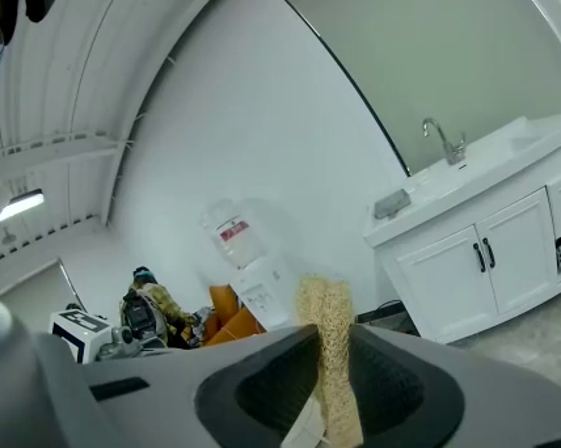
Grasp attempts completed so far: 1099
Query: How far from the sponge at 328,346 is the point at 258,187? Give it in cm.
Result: 137.7
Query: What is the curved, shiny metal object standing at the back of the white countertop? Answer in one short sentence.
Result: It is a faucet.
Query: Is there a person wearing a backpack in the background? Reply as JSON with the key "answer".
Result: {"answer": "yes"}
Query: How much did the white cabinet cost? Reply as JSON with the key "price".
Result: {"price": "can't tell from the photo"}
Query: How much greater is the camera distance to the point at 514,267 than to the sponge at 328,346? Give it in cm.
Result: 28.3
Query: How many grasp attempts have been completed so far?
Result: 1099 grasp attempts
